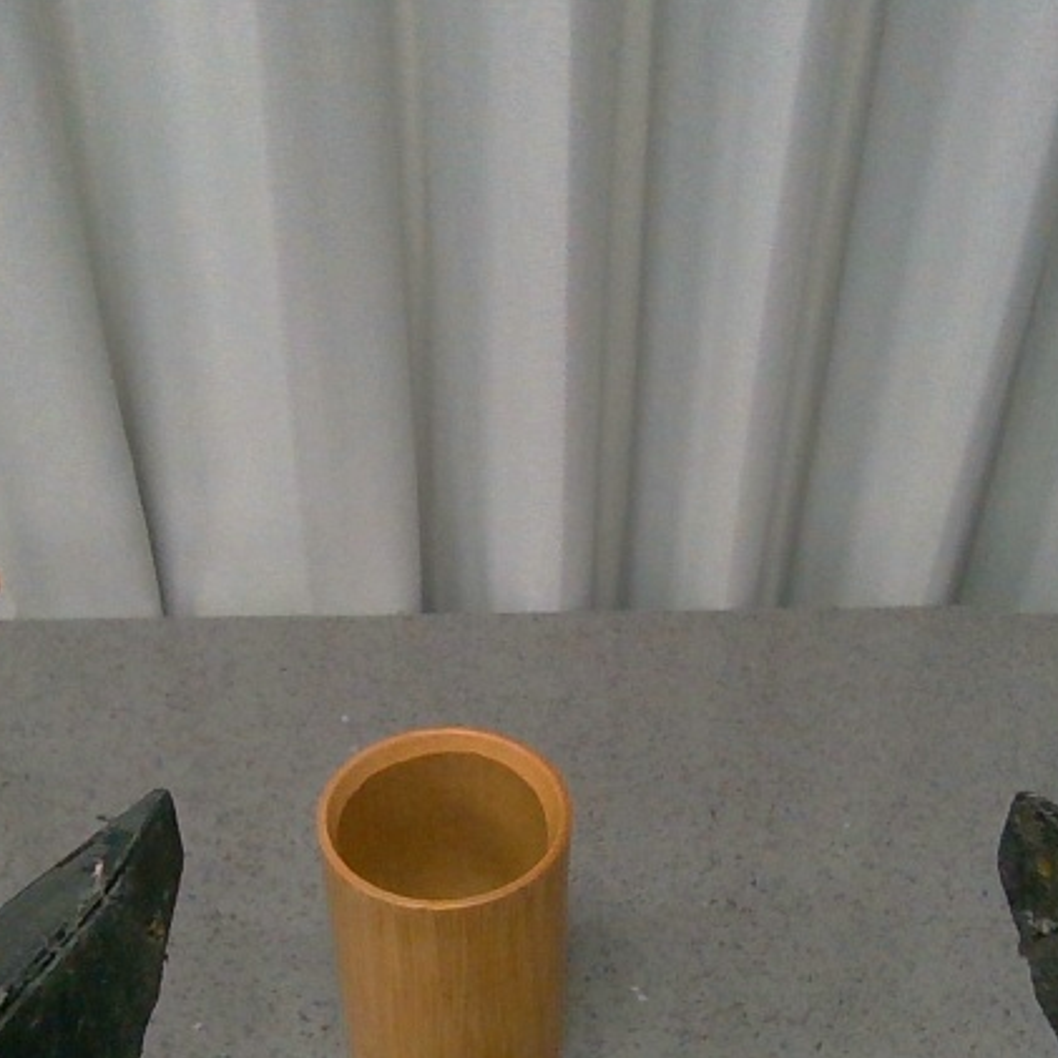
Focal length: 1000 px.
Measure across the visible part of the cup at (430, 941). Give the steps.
Real size ≈ 7.1 cm
Edge pixels: (338, 941), (564, 941)
Size in the image = 564 − 338 = 226 px
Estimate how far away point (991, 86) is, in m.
0.517
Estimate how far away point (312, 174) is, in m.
0.513
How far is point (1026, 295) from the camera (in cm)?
57.0
